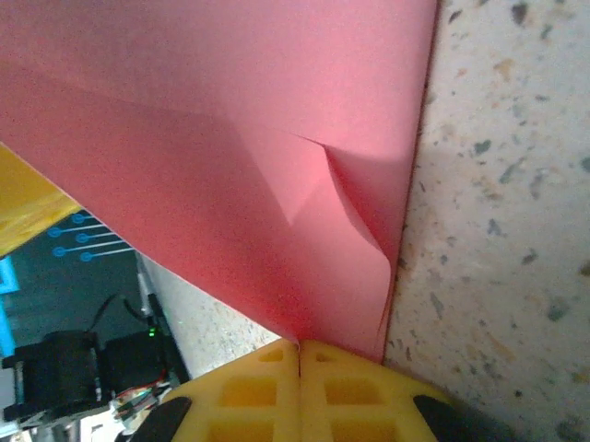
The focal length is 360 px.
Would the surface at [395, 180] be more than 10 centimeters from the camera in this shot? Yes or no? no
